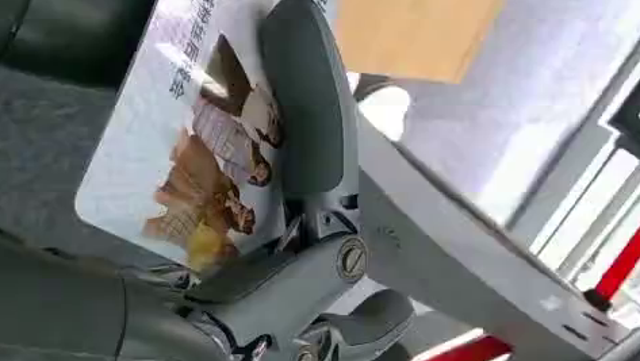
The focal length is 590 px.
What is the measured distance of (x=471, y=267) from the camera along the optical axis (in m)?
1.304

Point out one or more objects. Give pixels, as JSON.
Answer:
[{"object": "white card", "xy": [214, 54]}]

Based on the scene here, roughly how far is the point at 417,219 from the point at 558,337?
384mm

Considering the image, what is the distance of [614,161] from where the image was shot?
3293mm

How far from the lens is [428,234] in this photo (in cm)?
134.4

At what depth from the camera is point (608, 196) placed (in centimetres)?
331.3

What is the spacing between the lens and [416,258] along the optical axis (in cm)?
137.1

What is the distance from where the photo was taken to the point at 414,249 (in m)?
1.366

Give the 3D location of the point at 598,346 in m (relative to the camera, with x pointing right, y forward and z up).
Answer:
(0.526, 1.123, -0.314)

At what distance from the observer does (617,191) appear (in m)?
3.283

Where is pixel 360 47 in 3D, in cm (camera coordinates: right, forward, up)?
(3.6, 52.1, 11.9)

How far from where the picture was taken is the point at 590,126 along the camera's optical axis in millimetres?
3338
